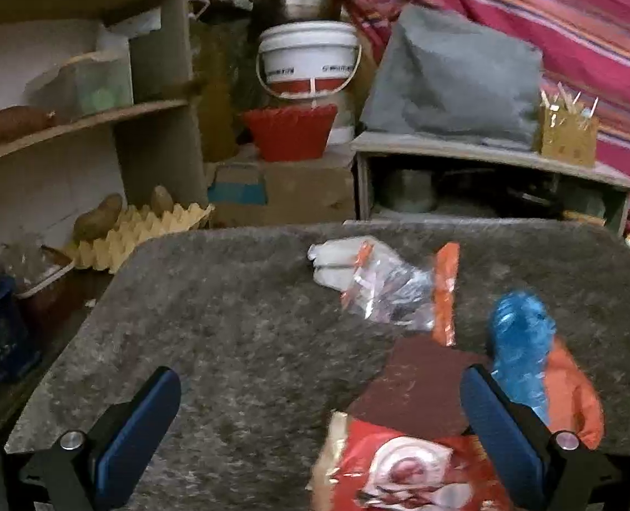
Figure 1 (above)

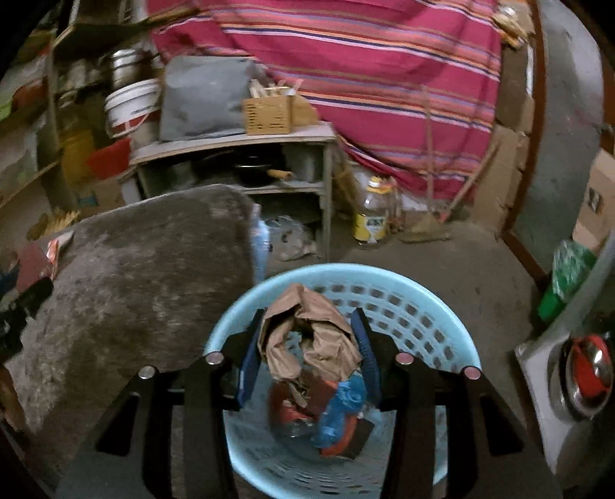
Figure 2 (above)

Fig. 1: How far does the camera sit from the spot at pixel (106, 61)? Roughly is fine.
around 0.45 m
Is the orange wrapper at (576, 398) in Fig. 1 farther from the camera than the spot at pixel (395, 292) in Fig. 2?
no
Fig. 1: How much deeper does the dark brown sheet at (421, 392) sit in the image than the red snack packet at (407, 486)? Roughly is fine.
around 0.06 m
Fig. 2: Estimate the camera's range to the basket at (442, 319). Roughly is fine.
around 0.22 m
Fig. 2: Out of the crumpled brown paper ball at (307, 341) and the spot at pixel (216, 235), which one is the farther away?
the spot at pixel (216, 235)
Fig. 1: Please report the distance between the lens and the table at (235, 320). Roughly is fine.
around 0.29 m
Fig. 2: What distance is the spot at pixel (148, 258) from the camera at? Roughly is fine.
around 0.30 m
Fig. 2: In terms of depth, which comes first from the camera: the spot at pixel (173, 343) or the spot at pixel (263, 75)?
the spot at pixel (173, 343)
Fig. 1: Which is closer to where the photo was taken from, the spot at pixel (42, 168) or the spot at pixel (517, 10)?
the spot at pixel (42, 168)
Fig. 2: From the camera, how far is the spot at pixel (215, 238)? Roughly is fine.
around 0.33 m
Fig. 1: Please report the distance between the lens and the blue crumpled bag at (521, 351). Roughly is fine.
around 0.18 m
